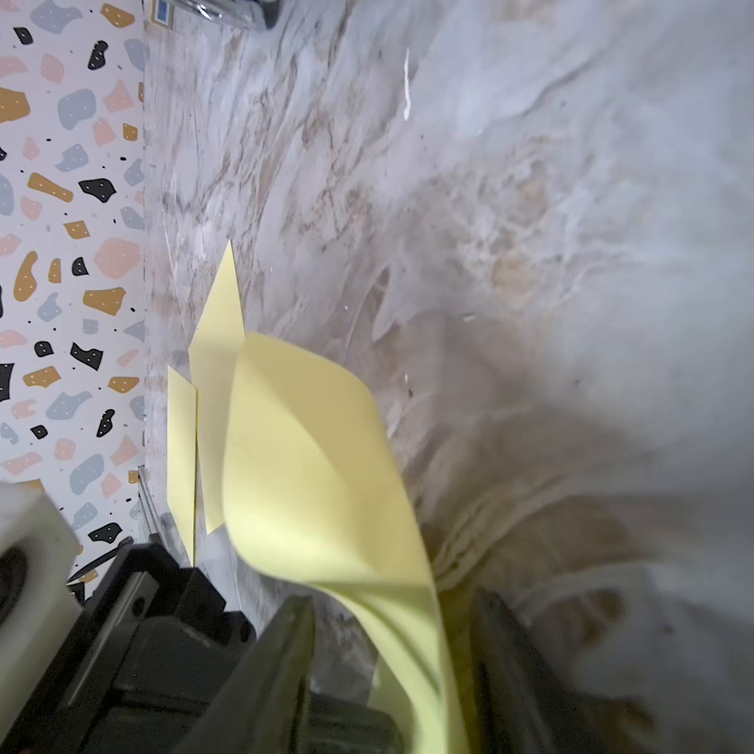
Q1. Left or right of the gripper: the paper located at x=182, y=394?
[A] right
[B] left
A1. [B]

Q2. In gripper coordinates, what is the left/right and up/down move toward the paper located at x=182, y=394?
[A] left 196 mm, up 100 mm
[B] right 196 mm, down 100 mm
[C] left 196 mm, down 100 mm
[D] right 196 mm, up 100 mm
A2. [C]

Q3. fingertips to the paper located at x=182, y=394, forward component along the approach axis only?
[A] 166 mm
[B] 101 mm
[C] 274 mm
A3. [C]

